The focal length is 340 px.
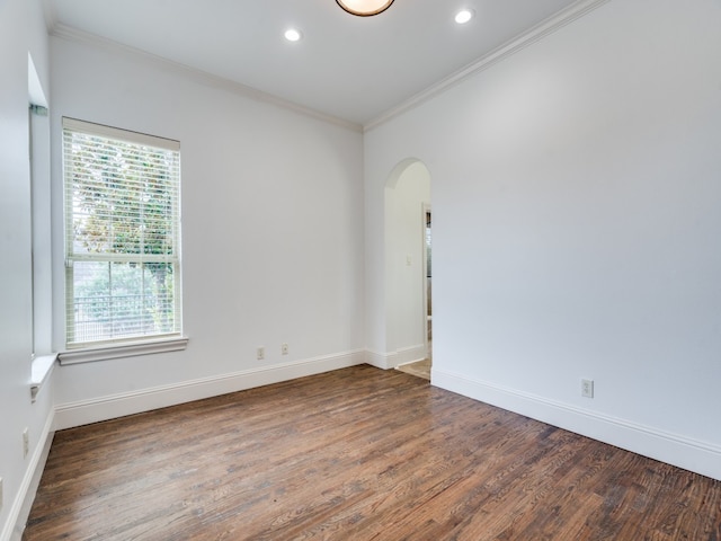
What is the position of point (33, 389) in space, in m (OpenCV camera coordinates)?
(-1.79, 0.65, 1.89)

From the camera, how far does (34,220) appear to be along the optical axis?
2.38 m

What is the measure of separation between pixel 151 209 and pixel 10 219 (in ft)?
4.61

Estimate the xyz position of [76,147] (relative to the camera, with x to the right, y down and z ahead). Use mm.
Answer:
(-2157, -936, 2613)

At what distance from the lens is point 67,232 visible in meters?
2.58

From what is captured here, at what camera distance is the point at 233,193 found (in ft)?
11.0

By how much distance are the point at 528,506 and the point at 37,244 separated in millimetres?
3400

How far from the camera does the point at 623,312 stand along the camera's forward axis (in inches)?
89.4

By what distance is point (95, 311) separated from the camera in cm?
270

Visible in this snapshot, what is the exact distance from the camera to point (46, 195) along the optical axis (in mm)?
2443

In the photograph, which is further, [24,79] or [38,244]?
[38,244]

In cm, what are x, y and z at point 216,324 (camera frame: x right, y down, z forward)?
(-135, 50, 324)

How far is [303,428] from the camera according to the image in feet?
8.50

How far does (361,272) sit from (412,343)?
1.12m

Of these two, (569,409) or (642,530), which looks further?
(569,409)

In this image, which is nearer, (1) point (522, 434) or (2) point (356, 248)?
(1) point (522, 434)

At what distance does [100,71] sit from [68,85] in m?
0.26

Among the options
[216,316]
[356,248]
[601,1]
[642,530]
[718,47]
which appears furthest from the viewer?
[356,248]

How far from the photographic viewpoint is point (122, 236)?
2799 mm

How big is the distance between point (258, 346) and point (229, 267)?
2.79ft

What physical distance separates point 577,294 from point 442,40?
2.22 meters

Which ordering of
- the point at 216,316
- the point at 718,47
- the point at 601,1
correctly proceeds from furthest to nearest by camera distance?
the point at 216,316
the point at 601,1
the point at 718,47

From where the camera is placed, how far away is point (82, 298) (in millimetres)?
2646
